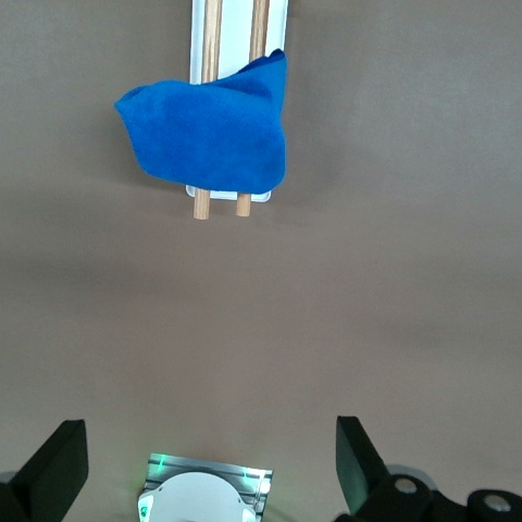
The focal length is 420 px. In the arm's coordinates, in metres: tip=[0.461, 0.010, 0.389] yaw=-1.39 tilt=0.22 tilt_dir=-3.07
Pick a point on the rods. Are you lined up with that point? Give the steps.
Rods: pixel (244, 204)
Going straight down, the gripper lands at: (239, 219)
Offset right in the image ≈ 0.008 m
Offset up in the image ≈ 0.036 m
Image right, in the arm's axes = (cos(yaw), sin(yaw)) = (cos(-1.39), sin(-1.39)) = (0.180, -0.984)
Image up, in the arm's axes = (-sin(yaw), cos(yaw)) = (0.984, 0.180)
Move = offset right * image right + offset up * image up = 0.008 * (0.180, -0.984) + 0.036 * (0.984, 0.180) = (0.037, -0.001) m
New position = tip + move = (0.461, 0.010) + (0.037, -0.001) = (0.498, 0.009) m
Distance to move = sqrt(0.037^2 + (-0.001)^2) = 0.037 m
Lined up (within 0.02 m)? 0.037 >= 0.02, so no
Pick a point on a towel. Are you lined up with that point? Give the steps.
Towel: pixel (211, 136)
Going straight down, the gripper lands at: (239, 219)
Offset right in the image ≈ -0.017 m
Offset up in the image ≈ 0.105 m
Image right, in the arm's axes = (cos(yaw), sin(yaw)) = (cos(-1.39), sin(-1.39)) = (0.180, -0.984)
Image up, in the arm's axes = (-sin(yaw), cos(yaw)) = (0.984, 0.180)
Move = offset right * image right + offset up * image up = -0.017 * (0.180, -0.984) + 0.105 * (0.984, 0.180) = (0.100, 0.036) m
New position = tip + move = (0.461, 0.010) + (0.100, 0.036) = (0.561, 0.046) m
Distance to move = sqrt(0.100^2 + 0.036^2) = 0.106 m
Lined up (within 0.02 m)? 0.106 >= 0.02, so no
